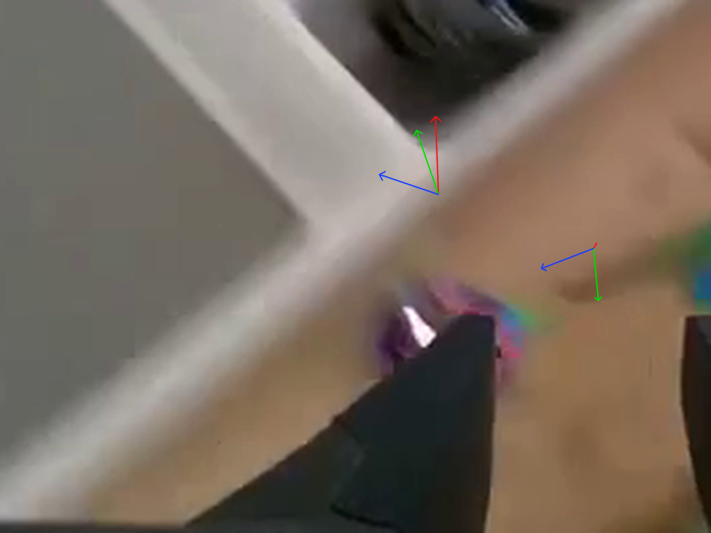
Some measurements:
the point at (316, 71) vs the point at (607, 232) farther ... the point at (607, 232)
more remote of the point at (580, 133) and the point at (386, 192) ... the point at (580, 133)
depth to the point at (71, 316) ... 198 mm
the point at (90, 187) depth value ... 207 mm
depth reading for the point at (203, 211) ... 211 mm
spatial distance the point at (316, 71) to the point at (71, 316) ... 74 mm
